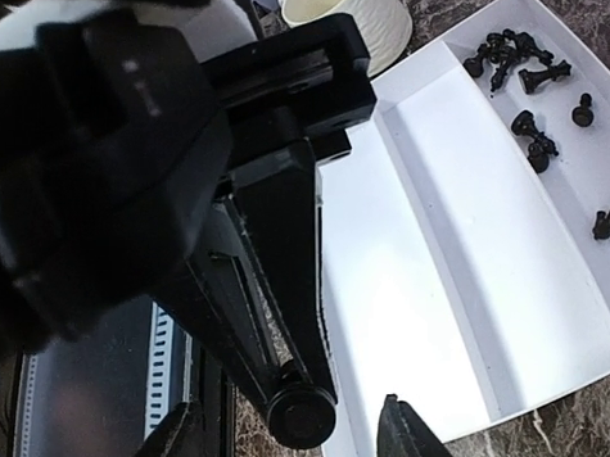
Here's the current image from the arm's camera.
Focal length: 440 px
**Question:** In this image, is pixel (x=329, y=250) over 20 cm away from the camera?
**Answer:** Yes.

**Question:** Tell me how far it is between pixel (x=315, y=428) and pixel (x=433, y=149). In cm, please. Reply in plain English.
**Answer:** It's about 25.8 cm.

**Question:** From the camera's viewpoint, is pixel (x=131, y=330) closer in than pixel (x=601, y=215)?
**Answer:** No.

